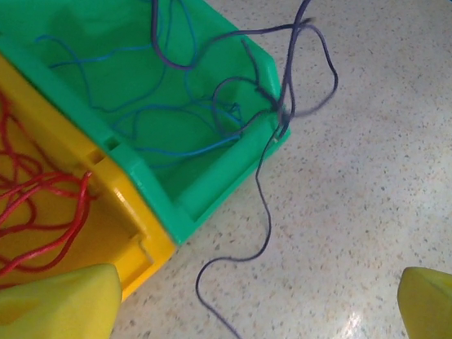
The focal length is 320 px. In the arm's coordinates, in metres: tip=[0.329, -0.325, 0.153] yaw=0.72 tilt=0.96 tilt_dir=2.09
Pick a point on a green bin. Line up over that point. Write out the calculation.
Green bin: pixel (218, 183)
Spot straight below the gripper: (202, 306)
Offset right in the picture: about 0.000 m
Offset up in the picture: about 0.072 m
Picture right, in the arm's axes = (cos(yaw), sin(yaw)) = (cos(0.72), sin(0.72)) = (0.752, 0.659)
Picture up, in the arm's axes = (-sin(yaw), cos(yaw)) = (-0.659, 0.752)
Move = offset right * picture right + offset up * picture up = 0.000 * (0.752, 0.659) + 0.072 * (-0.659, 0.752) = (-0.047, 0.054) m
Target = tip + move = (0.329, -0.325) + (-0.047, 0.054) = (0.282, -0.271) m
Distance to move = sqrt((-0.047)^2 + 0.054^2) = 0.072 m
Lined up before moving (within 0.02 m)? 0.072 >= 0.02, so no
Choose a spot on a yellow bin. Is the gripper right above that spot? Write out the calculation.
Yellow bin: pixel (131, 209)
Spot straight below the gripper: (202, 306)
Offset right in the picture: about -0.048 m
Offset up in the picture: about 0.042 m
Picture right, in the arm's axes = (cos(yaw), sin(yaw)) = (cos(0.72), sin(0.72)) = (0.752, 0.659)
Picture up, in the arm's axes = (-sin(yaw), cos(yaw)) = (-0.659, 0.752)
Move = offset right * picture right + offset up * picture up = -0.048 * (0.752, 0.659) + 0.042 * (-0.659, 0.752) = (-0.064, 0.000) m
Target = tip + move = (0.329, -0.325) + (-0.064, 0.000) = (0.265, -0.325) m
Distance to move = sqrt((-0.064)^2 + 0.000^2) = 0.064 m
Lined up (within 0.02 m)? 0.064 >= 0.02, so no
